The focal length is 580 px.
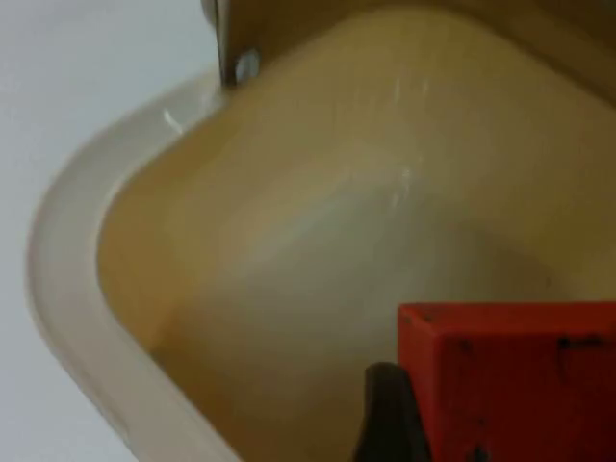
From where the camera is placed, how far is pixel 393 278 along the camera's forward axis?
30.1 cm

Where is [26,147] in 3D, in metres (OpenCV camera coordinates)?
(-0.165, -0.059, 0.348)

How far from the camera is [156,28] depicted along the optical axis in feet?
1.338

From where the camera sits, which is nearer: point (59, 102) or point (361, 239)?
point (361, 239)

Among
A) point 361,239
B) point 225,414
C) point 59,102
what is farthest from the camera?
point 59,102

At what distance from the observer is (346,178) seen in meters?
0.326

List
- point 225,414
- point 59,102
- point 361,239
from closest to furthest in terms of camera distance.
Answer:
point 225,414 → point 361,239 → point 59,102

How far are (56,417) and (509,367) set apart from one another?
251mm

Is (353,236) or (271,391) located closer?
(271,391)

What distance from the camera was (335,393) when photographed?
0.274m

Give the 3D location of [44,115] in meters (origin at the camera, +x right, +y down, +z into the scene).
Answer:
(-0.160, -0.081, 0.361)

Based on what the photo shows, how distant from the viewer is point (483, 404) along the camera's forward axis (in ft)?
0.270

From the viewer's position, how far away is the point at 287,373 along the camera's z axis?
0.278 meters

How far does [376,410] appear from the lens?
0.307ft

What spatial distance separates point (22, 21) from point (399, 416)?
0.410 meters

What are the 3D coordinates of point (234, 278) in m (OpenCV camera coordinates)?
(-0.037, 0.016, 0.297)

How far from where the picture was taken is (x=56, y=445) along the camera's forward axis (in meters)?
0.272

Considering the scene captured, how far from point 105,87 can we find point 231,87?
15.4 centimetres

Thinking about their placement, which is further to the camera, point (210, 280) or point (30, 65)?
point (30, 65)

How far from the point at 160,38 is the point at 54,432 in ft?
0.863

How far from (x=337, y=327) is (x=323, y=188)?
0.080 meters

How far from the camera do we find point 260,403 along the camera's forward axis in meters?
0.271
